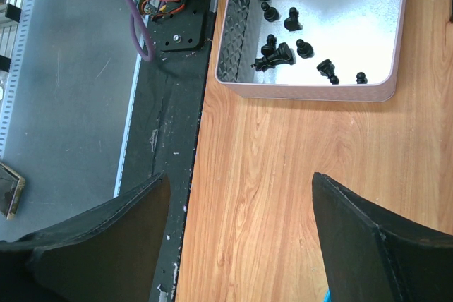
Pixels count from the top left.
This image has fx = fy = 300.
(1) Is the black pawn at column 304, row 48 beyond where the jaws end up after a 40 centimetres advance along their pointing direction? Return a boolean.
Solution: False
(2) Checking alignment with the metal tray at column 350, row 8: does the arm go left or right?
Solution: Right
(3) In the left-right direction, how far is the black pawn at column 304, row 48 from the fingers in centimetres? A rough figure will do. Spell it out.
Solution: Seven centimetres to the right
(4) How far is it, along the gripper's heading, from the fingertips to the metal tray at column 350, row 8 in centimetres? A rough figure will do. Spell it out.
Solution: Twenty-three centimetres
